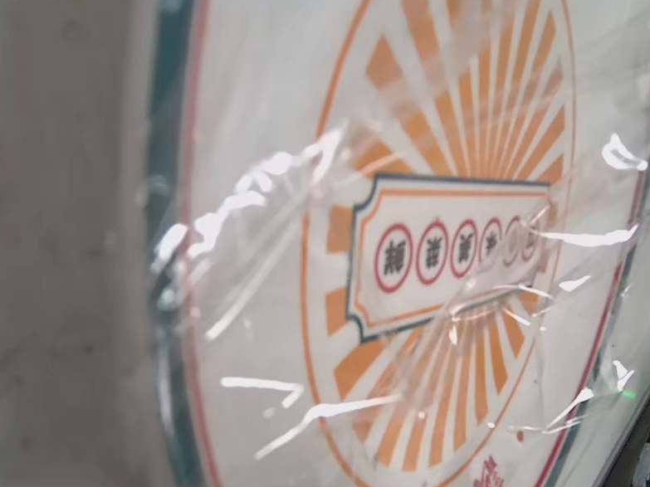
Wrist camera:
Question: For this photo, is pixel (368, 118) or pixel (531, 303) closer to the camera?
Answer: Pixel (368, 118).

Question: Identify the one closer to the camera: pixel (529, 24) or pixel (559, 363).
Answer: Pixel (529, 24).

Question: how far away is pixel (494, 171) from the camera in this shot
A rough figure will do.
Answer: About 121 millimeters.

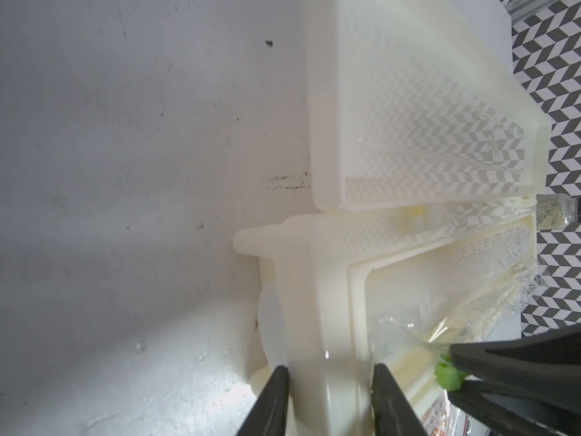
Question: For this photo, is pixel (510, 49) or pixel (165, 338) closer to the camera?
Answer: Pixel (165, 338).

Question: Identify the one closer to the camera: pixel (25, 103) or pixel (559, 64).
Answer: Pixel (25, 103).

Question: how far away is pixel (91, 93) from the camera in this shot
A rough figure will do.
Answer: About 107 millimeters.

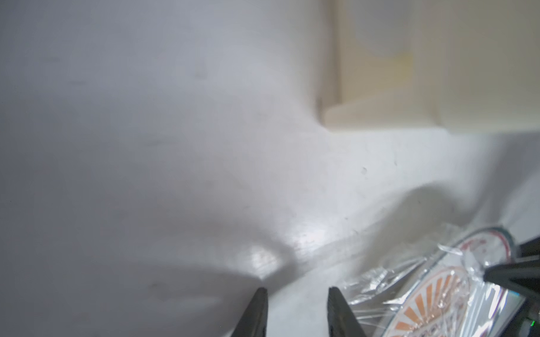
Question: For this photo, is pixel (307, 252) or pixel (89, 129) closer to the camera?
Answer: Pixel (89, 129).

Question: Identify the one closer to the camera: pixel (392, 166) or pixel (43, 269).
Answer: Pixel (43, 269).

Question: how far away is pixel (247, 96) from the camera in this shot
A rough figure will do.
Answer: About 81 millimeters.

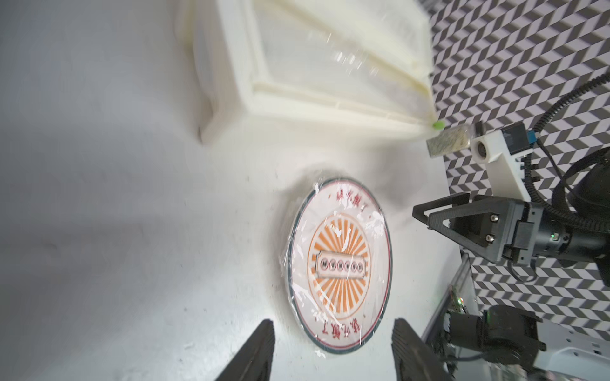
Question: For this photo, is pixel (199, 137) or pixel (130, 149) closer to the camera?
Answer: Pixel (130, 149).

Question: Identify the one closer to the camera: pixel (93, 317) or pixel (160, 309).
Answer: Pixel (93, 317).

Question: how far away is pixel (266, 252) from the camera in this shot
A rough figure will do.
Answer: About 195 millimeters.

